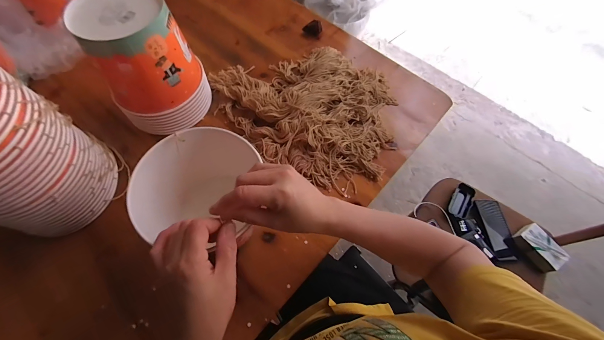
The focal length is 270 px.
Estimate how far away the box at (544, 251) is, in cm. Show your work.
Edges: (520, 228), (560, 268)
Physical size ≈ 14.8 cm
Size in pixels = √((560 - 520)² + (268 - 228)²) = 57 px
Distance from the camera = focal length × physical size / size in pixels = 270 × 14.8 / 57 = 70.1 cm
